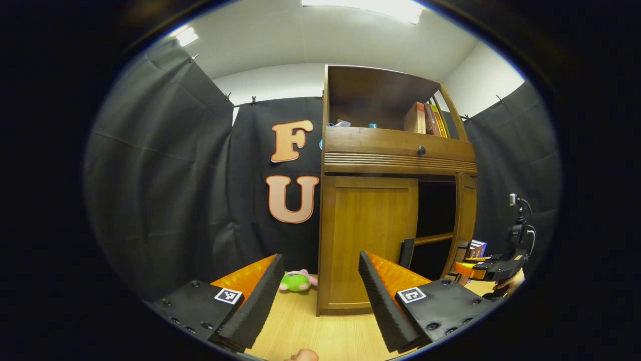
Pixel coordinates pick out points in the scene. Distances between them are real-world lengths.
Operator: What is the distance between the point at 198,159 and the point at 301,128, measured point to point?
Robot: Just about 682 millimetres.
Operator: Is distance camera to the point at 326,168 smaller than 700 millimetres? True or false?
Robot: true
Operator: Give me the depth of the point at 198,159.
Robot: About 648 millimetres.
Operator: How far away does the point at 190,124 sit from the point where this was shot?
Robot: It's about 566 millimetres away.
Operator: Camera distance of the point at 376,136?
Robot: Looks like 427 millimetres.
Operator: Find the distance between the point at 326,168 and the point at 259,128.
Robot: approx 861 millimetres
